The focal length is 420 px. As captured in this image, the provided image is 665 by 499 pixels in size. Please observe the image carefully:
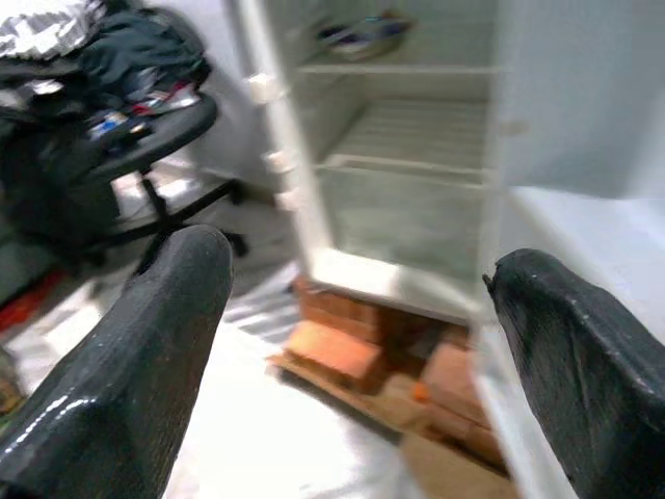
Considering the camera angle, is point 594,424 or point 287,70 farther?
point 287,70

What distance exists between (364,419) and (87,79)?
0.982 meters

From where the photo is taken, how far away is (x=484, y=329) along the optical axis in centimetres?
51.2

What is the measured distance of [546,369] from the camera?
7.9 cm

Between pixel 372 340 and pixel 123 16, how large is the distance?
1015mm

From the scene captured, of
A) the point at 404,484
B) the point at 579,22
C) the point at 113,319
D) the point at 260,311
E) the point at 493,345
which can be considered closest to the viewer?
the point at 113,319

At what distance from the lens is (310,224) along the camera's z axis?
2.612 feet

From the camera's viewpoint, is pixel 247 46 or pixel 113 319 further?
pixel 247 46

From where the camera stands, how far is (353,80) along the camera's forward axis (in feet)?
2.693

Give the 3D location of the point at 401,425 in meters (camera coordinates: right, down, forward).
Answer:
(0.136, 0.348, 0.798)

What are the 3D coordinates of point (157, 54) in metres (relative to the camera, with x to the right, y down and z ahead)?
(-0.421, -0.460, 1.018)

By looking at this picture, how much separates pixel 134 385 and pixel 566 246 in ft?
1.027

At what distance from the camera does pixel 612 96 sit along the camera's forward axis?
0.282 meters

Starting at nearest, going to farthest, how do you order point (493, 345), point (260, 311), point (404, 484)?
1. point (493, 345)
2. point (404, 484)
3. point (260, 311)

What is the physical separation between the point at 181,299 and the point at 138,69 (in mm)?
1117

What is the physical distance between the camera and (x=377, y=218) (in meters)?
0.791

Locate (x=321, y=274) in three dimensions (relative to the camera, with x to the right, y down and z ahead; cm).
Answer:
(-1.8, 6.3, 84.7)

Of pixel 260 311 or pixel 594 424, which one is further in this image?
pixel 260 311

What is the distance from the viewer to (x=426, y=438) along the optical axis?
0.751 meters

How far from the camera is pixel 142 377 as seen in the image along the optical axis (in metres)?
0.061

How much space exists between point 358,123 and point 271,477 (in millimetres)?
706

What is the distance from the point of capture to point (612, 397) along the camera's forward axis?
0.061m

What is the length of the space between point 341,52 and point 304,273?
1.394 feet
